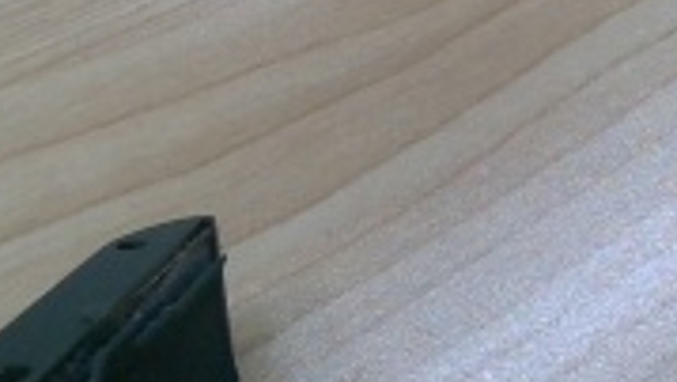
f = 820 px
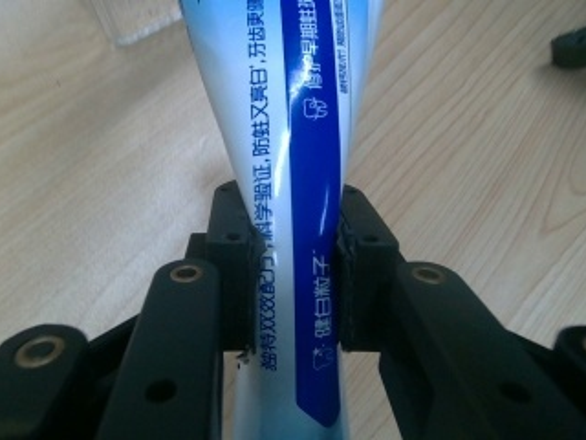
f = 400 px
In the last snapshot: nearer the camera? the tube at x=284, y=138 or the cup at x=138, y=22 the tube
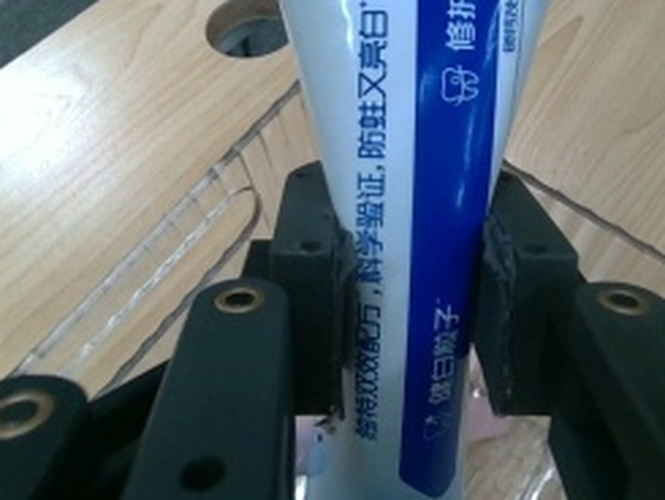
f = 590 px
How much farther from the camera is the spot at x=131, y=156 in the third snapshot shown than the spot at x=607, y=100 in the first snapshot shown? 14cm
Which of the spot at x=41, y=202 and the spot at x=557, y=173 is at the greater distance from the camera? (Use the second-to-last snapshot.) the spot at x=557, y=173
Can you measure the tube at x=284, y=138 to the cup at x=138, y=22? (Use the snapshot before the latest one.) 15cm
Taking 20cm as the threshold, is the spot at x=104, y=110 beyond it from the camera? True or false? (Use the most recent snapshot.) true
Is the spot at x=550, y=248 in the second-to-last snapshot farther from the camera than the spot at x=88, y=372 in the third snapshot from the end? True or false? true
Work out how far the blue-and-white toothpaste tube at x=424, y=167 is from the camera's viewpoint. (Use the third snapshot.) 8cm
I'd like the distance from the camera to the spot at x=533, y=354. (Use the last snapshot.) 8cm
